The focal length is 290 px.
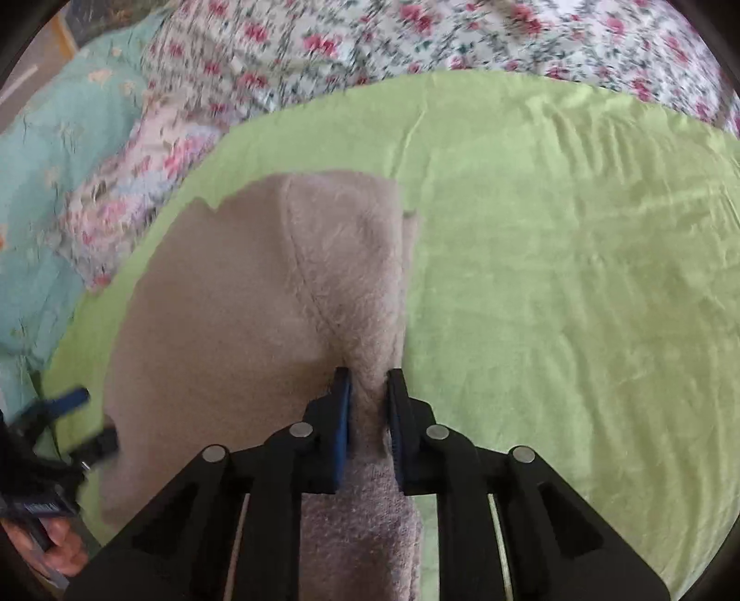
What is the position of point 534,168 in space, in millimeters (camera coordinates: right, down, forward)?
(140, -115, 189)

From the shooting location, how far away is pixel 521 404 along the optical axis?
4.72 inches

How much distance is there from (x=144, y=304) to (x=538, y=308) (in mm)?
256

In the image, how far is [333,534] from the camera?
0.078m

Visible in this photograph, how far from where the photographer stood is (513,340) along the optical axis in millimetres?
138

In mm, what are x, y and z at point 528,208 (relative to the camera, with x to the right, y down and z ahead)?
(119, -72, 177)

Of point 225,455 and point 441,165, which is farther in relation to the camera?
point 441,165

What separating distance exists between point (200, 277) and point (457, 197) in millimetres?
189

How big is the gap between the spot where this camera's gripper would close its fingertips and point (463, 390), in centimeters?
4.8

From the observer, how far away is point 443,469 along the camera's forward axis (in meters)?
0.063

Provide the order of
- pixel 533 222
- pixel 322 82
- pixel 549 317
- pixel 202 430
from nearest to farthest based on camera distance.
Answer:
pixel 202 430
pixel 549 317
pixel 533 222
pixel 322 82

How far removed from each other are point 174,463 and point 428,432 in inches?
5.17

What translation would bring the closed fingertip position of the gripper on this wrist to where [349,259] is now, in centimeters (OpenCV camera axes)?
(-0.9, -5.9, 0.4)

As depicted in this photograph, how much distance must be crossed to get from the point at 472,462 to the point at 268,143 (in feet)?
1.385

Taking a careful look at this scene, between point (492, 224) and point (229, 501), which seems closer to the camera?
point (229, 501)

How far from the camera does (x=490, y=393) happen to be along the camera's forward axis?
0.128m

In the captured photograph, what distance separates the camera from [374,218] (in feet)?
0.474

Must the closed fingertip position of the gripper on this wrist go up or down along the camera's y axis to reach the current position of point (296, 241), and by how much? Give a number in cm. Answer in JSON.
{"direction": "up", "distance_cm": 7.1}

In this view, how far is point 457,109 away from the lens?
0.791 ft

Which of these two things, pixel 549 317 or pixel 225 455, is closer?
pixel 225 455

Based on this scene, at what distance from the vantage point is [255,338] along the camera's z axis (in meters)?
0.126

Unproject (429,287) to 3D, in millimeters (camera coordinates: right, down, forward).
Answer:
(38, -11, 169)

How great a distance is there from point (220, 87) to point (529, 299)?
0.607 metres

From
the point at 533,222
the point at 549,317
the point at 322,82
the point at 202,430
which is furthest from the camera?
the point at 322,82

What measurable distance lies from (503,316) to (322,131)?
0.978ft

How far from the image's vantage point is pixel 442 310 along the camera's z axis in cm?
15.9

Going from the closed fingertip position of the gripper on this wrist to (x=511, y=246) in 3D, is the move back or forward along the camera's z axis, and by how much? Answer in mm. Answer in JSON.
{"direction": "forward", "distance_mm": 38}
